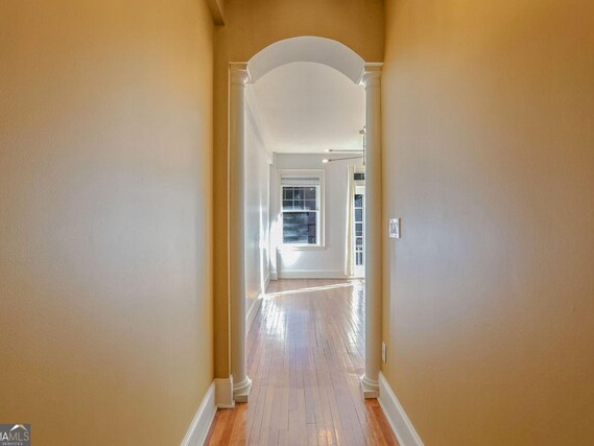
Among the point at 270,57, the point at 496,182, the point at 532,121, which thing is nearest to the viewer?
the point at 532,121

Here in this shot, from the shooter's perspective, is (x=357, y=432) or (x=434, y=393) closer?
(x=434, y=393)

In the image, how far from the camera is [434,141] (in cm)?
157

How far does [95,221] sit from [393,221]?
169 centimetres

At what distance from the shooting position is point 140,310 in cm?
124

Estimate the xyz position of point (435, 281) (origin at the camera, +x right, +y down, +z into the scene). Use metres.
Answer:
(0.61, 0.26, 1.55)

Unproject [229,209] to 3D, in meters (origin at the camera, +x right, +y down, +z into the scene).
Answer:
(-0.47, -0.09, 2.44)

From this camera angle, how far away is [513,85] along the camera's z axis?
99cm

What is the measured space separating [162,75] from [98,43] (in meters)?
0.49

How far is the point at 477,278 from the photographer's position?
3.88ft

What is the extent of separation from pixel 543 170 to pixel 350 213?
6990 mm

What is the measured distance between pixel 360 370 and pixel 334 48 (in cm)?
256

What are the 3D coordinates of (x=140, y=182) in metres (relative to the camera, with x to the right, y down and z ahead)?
(-0.56, -0.14, 1.26)

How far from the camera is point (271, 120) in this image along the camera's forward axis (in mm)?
5295

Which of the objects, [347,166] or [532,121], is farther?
[347,166]

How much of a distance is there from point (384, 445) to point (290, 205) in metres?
6.20

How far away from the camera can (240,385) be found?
8.18 feet

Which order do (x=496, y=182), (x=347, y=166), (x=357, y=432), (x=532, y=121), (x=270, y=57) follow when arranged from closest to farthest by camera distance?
1. (x=532, y=121)
2. (x=496, y=182)
3. (x=357, y=432)
4. (x=270, y=57)
5. (x=347, y=166)

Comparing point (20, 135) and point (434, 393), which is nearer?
point (20, 135)

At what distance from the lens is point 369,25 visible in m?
2.42

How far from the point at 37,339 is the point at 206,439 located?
5.36 ft

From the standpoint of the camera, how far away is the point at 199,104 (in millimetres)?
2061

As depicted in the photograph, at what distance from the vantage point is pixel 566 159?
31.5 inches
